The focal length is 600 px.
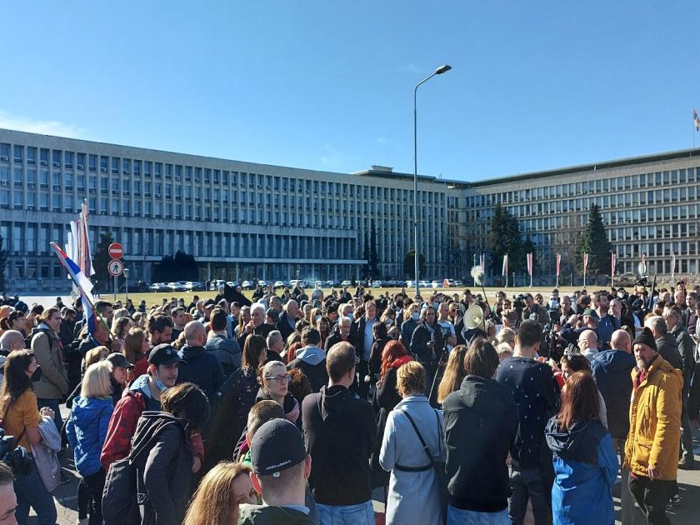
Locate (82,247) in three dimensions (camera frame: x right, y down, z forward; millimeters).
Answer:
(-6831, -369, 15485)

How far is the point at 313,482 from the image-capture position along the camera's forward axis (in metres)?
4.18

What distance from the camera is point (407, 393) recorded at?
14.4 feet

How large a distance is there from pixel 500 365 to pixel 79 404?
3.55m

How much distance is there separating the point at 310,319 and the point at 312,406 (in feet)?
24.4

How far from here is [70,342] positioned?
39.5 ft

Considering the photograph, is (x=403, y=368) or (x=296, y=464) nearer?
(x=296, y=464)

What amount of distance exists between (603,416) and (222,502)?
9.91 feet

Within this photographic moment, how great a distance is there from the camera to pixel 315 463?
4.17 m

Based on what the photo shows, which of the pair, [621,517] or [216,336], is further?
[216,336]

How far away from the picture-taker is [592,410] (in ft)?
13.3

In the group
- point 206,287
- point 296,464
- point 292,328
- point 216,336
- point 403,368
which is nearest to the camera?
point 296,464

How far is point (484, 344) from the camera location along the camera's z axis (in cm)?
453

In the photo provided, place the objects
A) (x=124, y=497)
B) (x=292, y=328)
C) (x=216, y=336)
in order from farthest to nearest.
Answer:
(x=292, y=328), (x=216, y=336), (x=124, y=497)

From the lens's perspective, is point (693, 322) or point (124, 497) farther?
point (693, 322)

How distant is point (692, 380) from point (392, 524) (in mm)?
3849

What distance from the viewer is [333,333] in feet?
31.6

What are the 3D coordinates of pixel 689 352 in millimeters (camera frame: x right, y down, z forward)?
(4889, 1291, 8541)

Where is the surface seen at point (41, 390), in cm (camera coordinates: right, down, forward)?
(-396, 164, 780)

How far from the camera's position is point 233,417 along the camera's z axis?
479 cm

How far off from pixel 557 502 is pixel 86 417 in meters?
3.74

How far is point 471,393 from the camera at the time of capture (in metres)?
4.28

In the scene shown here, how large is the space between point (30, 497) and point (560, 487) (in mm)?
3981
